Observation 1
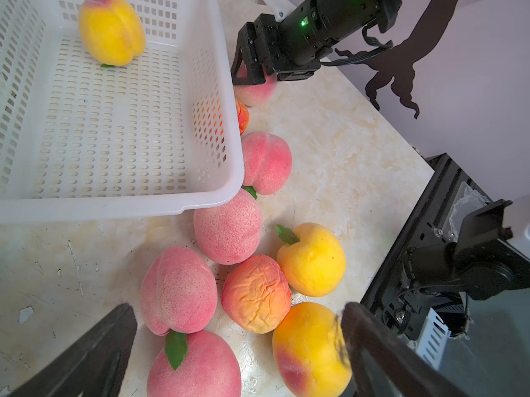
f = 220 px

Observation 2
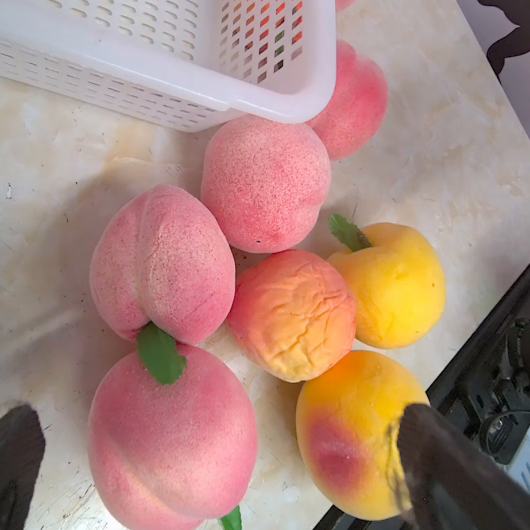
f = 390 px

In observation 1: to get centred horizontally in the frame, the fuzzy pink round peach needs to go right.
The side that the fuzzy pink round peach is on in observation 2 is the left.
